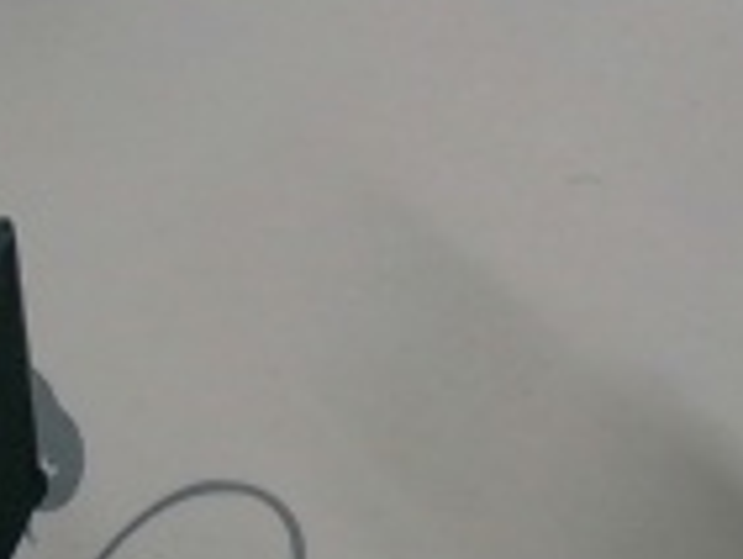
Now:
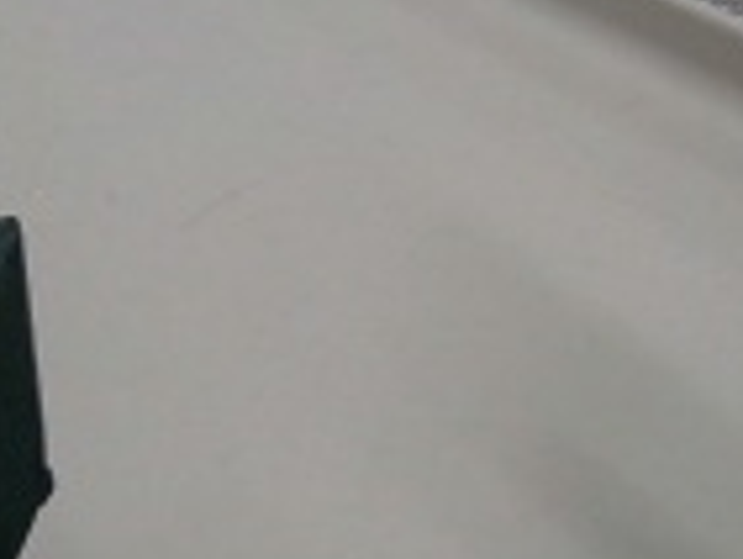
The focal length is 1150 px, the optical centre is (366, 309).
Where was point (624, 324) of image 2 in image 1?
out of view
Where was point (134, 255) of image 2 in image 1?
out of view
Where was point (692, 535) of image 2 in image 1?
out of view
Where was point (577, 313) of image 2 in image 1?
out of view
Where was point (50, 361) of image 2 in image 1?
[171, 0]
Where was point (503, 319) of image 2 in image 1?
out of view
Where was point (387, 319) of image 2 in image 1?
out of view
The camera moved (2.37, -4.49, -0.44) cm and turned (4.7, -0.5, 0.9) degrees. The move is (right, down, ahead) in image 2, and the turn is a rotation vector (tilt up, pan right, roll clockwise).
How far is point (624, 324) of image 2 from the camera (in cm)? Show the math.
In image 1: out of view, so can't triangulate
Depth ≈ 17.3 cm
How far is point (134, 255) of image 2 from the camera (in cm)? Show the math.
In image 1: out of view, so can't triangulate
Depth ≈ 21.0 cm
